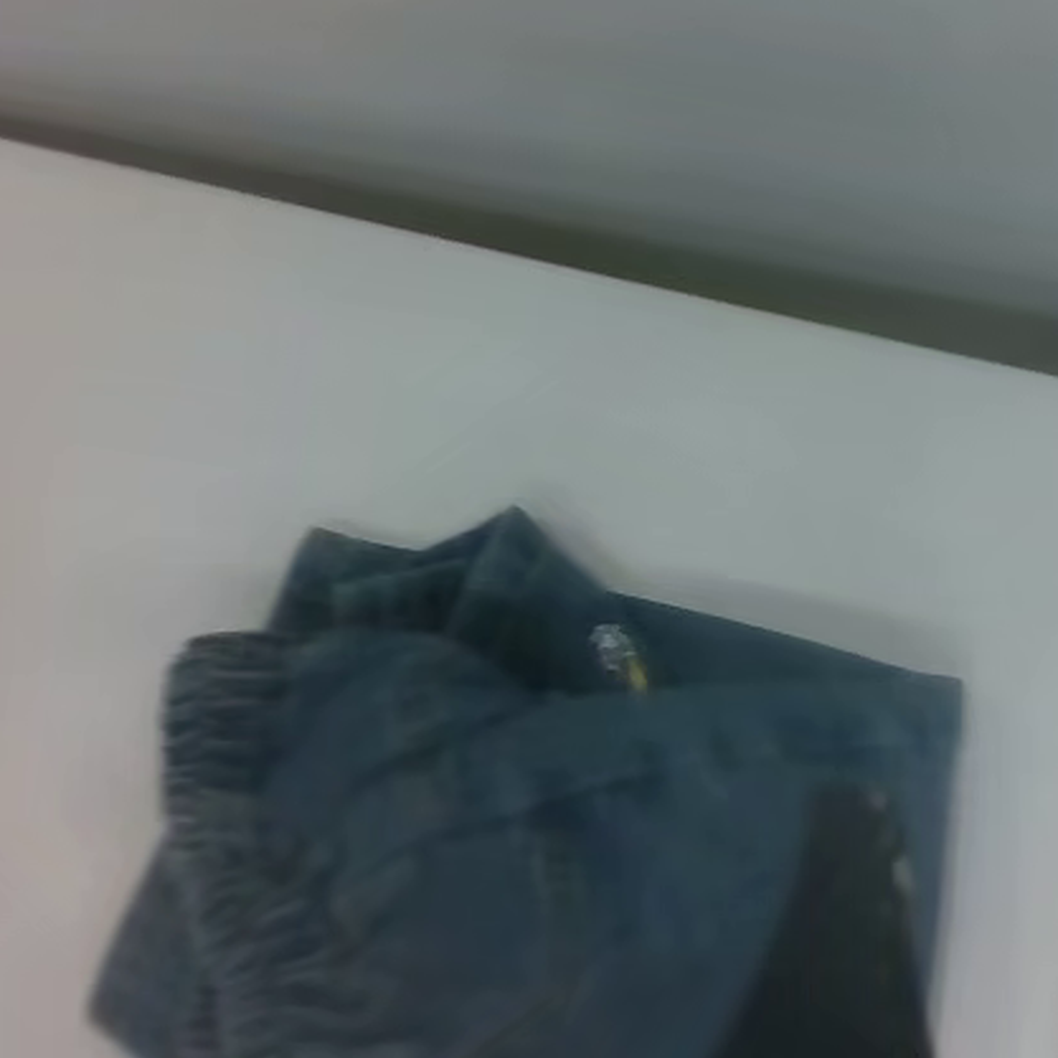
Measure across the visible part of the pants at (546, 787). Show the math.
Actual size ≈ 26.6 cm
Edges: (163, 787), (950, 787)
Size in the image = 950 − 163 = 787 px
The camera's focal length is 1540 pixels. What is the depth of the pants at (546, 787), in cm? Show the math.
Distance = focal length × actual size / size in the image = 1540 × 26.6 / 787 = 52.1 cm
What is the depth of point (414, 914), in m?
0.488
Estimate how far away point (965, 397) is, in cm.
54.7
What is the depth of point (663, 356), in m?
0.578
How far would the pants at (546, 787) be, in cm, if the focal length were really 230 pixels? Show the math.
Distance = focal length × actual size / size in the image = 230 × 26.6 / 787 = 7.8 cm
